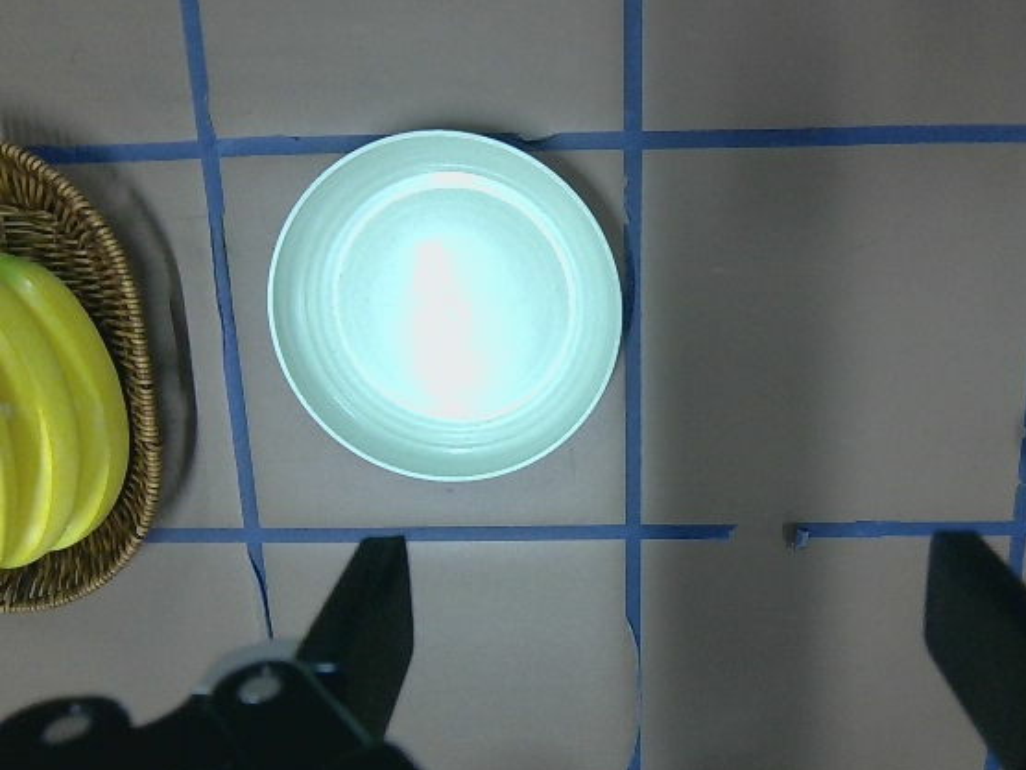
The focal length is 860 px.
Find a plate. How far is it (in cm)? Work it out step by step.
Location: (445, 305)
Endpoints: (268, 305), (620, 305)
Apparent size = 620 - 268 = 352 px
True size ≈ 19.5 cm
Distance from the camera = focal length * true size / apparent size = 860 * 19.5 / 352 = 47.6 cm
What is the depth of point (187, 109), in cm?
47.4
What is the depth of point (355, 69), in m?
0.467
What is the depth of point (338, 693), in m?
0.108
